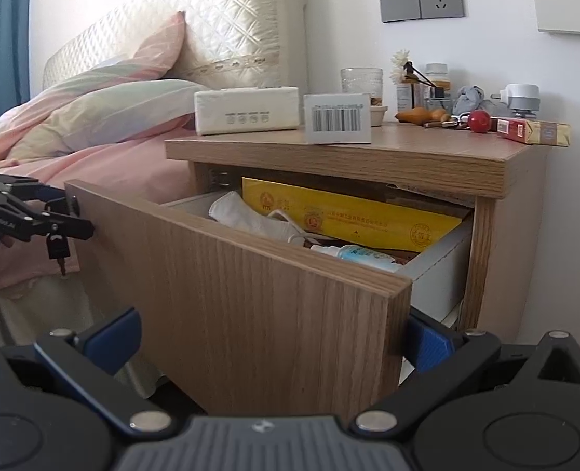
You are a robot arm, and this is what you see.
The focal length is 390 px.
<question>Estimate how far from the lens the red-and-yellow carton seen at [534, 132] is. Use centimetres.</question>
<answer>29.2</answer>
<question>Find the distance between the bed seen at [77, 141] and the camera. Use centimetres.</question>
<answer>55.9</answer>
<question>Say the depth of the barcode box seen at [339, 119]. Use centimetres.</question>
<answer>28.3</answer>
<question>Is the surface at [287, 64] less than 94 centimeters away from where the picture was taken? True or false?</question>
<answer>True.</answer>
